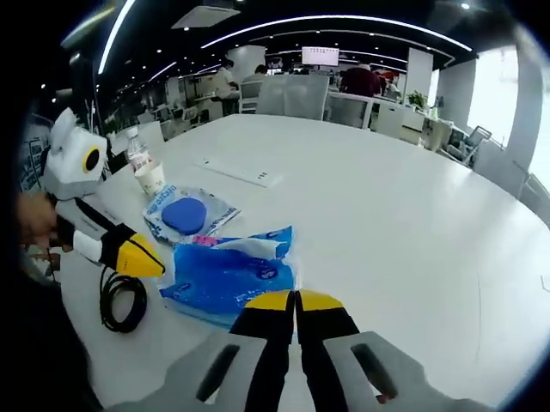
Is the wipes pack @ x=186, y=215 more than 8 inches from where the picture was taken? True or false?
true

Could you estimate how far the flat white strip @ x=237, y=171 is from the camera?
17.2 inches

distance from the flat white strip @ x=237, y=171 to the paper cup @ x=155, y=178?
8.1 inches

